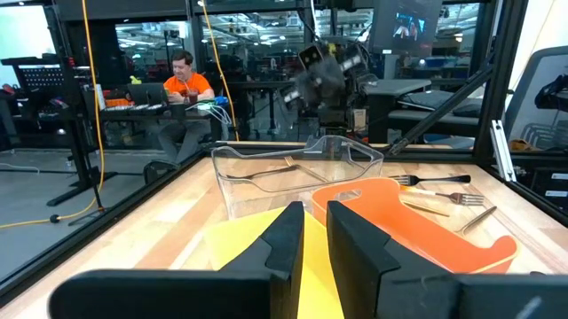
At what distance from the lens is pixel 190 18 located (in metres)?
3.197

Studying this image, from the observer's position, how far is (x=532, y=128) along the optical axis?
3.669 feet

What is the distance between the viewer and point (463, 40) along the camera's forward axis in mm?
3200

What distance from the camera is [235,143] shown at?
35.22 inches

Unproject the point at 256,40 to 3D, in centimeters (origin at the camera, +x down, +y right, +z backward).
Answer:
(-141.2, -35.4, -330.1)

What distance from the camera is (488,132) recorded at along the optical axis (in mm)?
662

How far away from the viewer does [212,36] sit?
10.672ft

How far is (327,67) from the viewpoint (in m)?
0.545

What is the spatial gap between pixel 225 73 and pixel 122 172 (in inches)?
63.94

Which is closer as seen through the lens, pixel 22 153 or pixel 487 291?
pixel 487 291

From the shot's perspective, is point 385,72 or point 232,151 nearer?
point 232,151

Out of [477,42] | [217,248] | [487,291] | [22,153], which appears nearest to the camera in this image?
[487,291]

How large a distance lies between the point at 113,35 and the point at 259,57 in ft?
5.969

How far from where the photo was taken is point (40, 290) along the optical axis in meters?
0.335

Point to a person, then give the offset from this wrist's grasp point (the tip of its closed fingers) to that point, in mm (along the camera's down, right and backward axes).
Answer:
[185, 80], offset (-761, -915, -2462)

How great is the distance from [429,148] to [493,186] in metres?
0.202

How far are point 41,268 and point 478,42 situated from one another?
3835 mm

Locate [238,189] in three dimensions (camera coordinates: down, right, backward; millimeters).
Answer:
(55, -101, -599)
